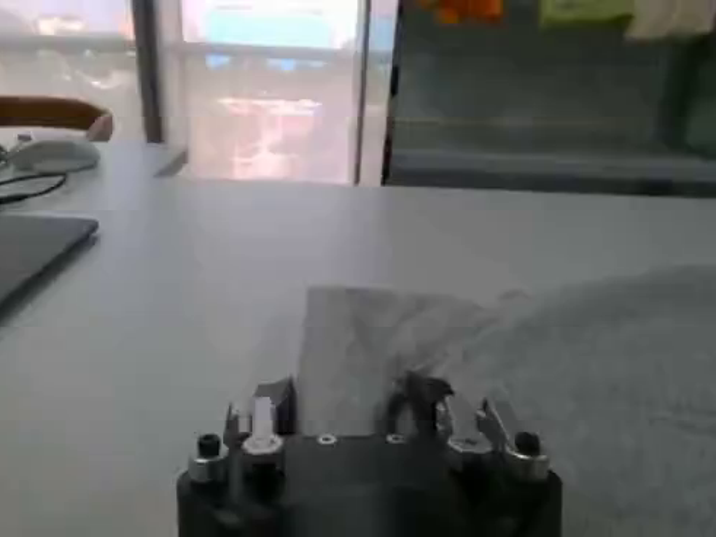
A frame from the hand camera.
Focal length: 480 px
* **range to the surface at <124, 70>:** 1586 mm.
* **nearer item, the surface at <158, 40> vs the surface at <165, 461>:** The surface at <165, 461>.
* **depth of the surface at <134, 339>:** 263 mm.
